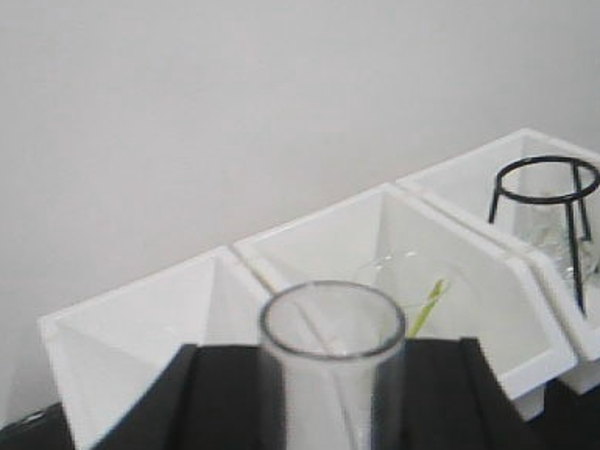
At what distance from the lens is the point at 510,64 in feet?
2.561

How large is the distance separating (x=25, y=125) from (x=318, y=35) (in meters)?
0.257

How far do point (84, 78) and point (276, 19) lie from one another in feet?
0.550

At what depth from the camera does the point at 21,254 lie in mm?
629

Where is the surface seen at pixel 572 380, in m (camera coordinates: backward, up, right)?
(-0.570, -0.116, 0.203)

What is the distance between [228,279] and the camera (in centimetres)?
61.7

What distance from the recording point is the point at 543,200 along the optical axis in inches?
22.40

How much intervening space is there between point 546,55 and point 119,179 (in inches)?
18.08

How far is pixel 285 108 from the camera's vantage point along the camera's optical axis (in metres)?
0.687

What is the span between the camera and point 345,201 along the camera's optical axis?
0.680 meters

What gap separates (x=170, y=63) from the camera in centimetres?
62.7

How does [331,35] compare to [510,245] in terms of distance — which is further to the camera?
[331,35]

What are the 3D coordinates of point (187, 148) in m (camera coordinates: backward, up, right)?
(-0.659, 0.065, -0.096)

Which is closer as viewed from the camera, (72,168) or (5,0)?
(5,0)

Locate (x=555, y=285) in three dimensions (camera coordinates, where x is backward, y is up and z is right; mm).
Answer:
(-529, -42, 177)

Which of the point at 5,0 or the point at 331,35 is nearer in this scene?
the point at 5,0

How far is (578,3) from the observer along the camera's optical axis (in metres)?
0.791

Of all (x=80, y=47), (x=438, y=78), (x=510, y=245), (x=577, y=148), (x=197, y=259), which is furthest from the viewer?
(x=438, y=78)

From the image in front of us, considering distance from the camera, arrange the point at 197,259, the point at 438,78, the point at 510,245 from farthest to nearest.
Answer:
the point at 438,78 > the point at 197,259 > the point at 510,245

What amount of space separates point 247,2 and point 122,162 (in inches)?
6.65

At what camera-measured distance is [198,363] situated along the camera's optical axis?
4.58 inches

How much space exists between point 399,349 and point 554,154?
22.43 inches
